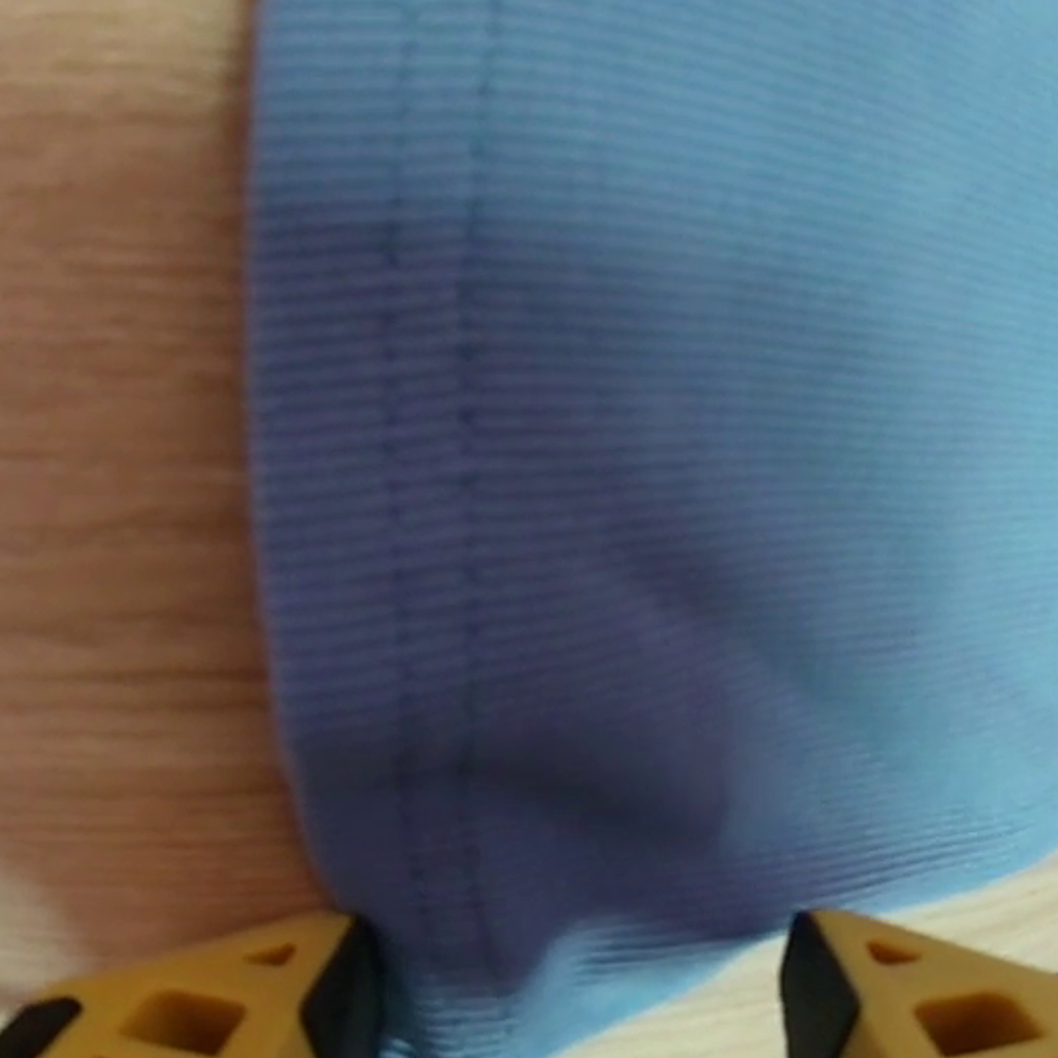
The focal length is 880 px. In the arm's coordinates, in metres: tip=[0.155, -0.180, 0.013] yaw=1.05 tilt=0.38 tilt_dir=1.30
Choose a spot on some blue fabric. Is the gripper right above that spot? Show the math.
Blue fabric: at (816, 305)
Going straight down, the gripper lands at: (577, 932)
Gap right in the picture ≈ 0.024 m
Gap up in the picture ≈ 0.068 m
Picture right, in the arm's axes = (cos(yaw), sin(yaw)) = (cos(1.05), sin(1.05)) = (0.498, 0.867)
Picture up, in the arm's axes = (-sin(yaw), cos(yaw)) = (-0.867, 0.498)
Move = gap right · picture right + gap up · picture up = 0.024 · (0.498, 0.867) + 0.068 · (-0.867, 0.498) = (-0.047, 0.055) m
Goal = tip + move = (0.155, -0.180) + (-0.047, 0.055) = (0.108, -0.125) m
Distance to move = √((-0.047)² + 0.055²) = 0.072 m
Lined up (within 0.02 m)? 0.072 ≥ 0.02, so no
